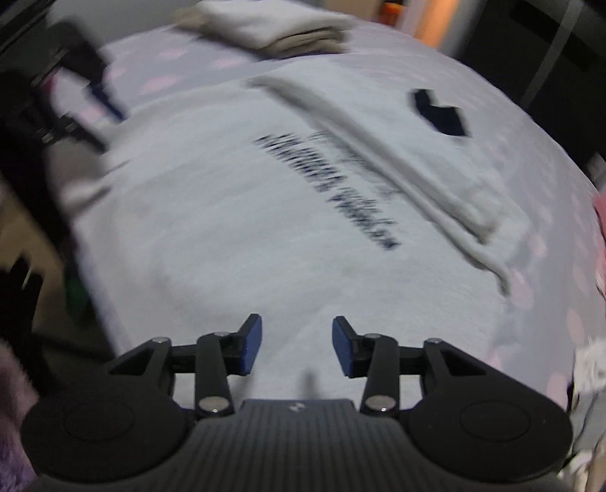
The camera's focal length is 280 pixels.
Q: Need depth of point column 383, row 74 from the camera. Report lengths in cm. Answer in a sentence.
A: The distance from the camera to point column 383, row 74 is 63.5 cm.
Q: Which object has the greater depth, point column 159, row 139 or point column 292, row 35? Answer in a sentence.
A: For point column 159, row 139 versus point column 292, row 35, the deeper object is point column 292, row 35.
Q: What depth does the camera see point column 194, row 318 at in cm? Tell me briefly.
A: Point column 194, row 318 sits 24.0 cm from the camera.
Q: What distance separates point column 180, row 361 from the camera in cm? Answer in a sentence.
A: The range from the camera to point column 180, row 361 is 8.5 cm.
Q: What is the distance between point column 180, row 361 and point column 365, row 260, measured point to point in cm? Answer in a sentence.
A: The Euclidean distance from point column 180, row 361 to point column 365, row 260 measures 24.5 cm.
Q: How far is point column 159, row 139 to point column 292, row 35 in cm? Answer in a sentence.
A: The estimated distance from point column 292, row 35 to point column 159, row 139 is 43.3 cm.
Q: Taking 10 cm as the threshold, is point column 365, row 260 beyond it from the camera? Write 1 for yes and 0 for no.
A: 1
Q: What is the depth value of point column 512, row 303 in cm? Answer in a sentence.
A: Point column 512, row 303 has a depth from the camera of 31.5 cm.
